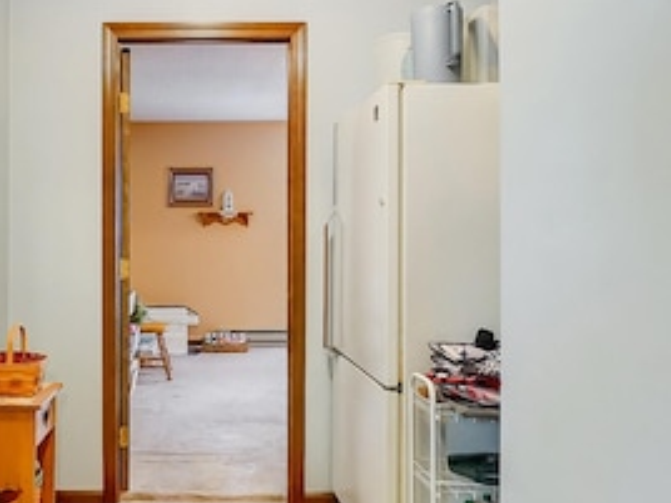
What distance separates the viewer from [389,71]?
2775mm

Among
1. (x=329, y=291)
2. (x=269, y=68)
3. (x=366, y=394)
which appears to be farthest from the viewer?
(x=269, y=68)

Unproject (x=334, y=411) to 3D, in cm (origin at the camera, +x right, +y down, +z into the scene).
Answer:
(-3, 71, 316)

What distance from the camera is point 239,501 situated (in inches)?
126

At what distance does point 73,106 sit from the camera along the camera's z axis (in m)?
2.98

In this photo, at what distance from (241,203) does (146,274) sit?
53.6 inches

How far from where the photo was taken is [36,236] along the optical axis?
2.95 meters

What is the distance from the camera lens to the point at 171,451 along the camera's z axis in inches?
154

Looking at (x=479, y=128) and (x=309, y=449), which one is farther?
(x=309, y=449)

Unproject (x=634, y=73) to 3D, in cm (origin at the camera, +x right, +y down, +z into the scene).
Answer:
(33, -21, 88)

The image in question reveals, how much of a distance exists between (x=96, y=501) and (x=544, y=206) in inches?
104

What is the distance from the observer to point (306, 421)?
320 cm

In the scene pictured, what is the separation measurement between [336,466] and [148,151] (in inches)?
212

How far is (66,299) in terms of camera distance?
2.98m

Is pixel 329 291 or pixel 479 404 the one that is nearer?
pixel 479 404

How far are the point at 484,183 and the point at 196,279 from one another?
19.1 feet

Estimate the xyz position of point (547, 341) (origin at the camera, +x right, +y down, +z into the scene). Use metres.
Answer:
(0.29, 0.13, 1.08)

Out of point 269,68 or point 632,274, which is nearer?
point 632,274

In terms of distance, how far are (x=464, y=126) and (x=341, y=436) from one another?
56.6 inches

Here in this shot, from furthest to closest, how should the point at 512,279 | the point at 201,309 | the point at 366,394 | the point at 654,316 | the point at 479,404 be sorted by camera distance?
the point at 201,309 > the point at 366,394 > the point at 479,404 > the point at 512,279 > the point at 654,316

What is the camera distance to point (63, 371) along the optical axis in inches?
117

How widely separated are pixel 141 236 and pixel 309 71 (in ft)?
16.1

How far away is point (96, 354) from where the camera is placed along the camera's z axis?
9.90 ft
